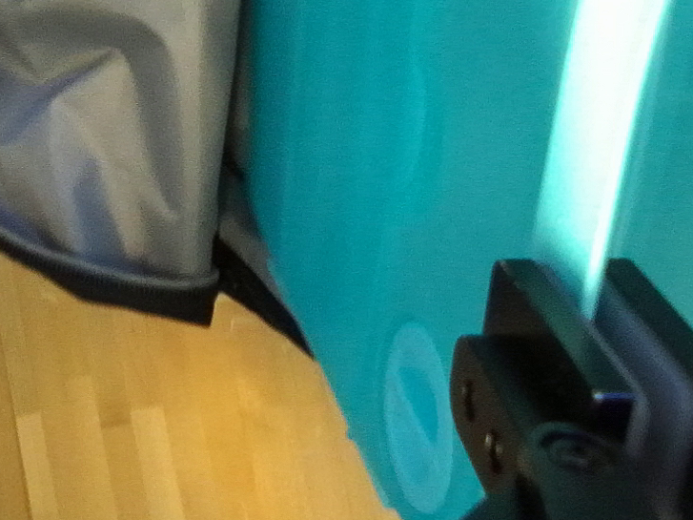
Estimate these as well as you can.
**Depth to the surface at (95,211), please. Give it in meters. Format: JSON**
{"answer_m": 0.356}

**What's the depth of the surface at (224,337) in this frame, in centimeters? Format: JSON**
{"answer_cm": 50.8}

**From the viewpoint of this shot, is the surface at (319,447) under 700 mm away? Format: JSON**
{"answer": true}

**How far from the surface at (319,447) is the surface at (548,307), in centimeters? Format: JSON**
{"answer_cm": 35.3}

